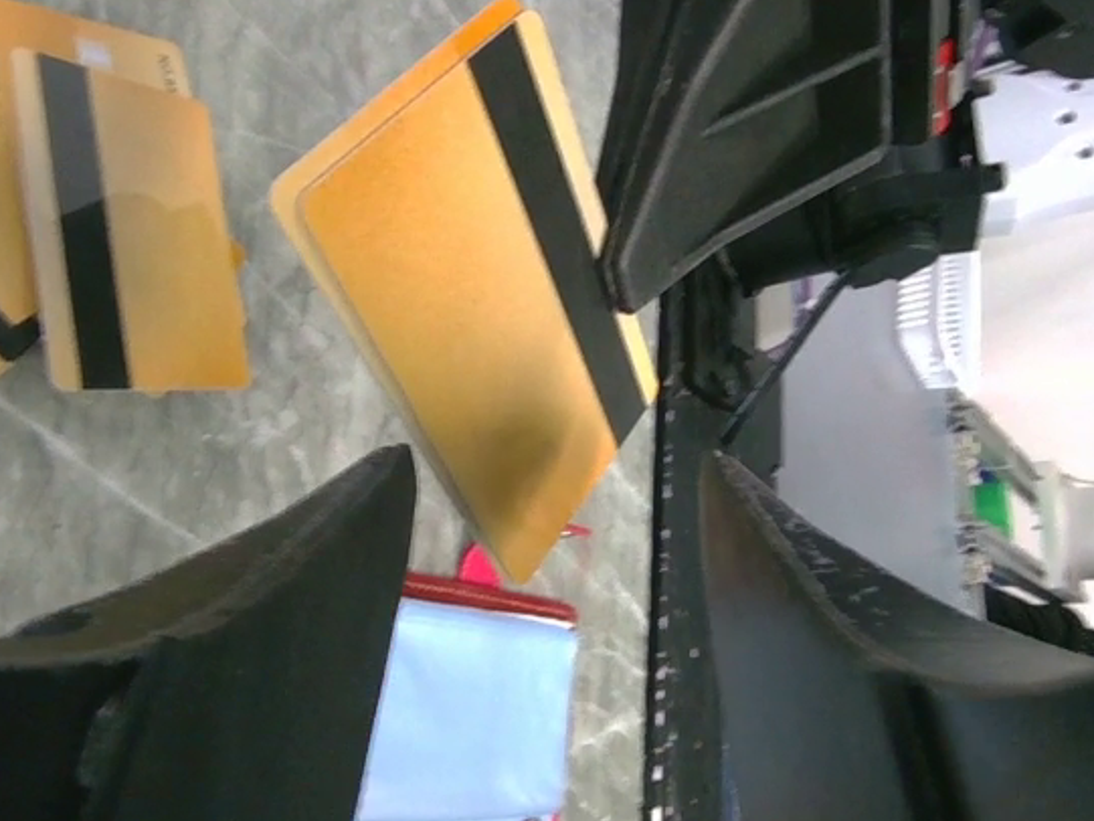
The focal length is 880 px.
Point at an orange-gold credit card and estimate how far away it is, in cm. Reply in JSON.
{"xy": [142, 320], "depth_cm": 21.8}
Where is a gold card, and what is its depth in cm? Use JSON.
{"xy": [439, 211], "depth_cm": 12.4}
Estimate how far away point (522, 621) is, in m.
0.318
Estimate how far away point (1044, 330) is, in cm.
205.6
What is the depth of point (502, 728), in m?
0.301
